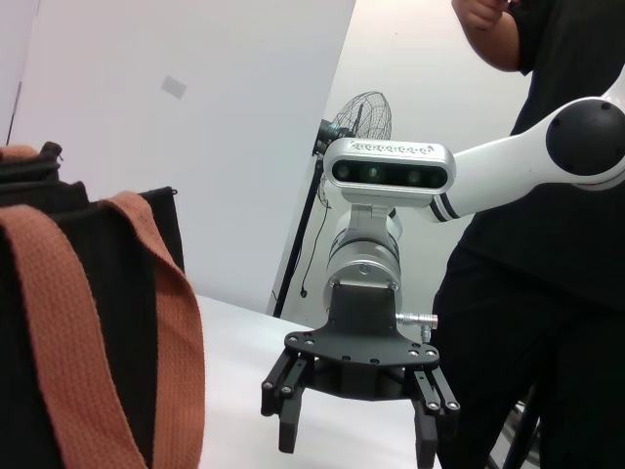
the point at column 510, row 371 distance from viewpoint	85.5 cm
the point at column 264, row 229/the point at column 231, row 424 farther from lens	the point at column 264, row 229
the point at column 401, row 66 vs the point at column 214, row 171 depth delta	169.6 cm
